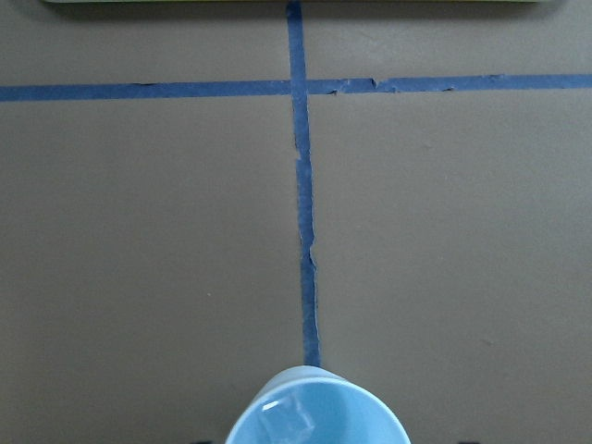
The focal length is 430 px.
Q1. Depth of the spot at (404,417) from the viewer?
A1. 25.0 centimetres

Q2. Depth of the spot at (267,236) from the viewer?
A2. 25.8 centimetres

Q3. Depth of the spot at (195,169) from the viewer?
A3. 26.1 centimetres

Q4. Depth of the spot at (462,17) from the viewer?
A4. 28.5 centimetres

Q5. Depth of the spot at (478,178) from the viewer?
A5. 27.1 centimetres

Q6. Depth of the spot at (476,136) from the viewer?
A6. 27.5 centimetres

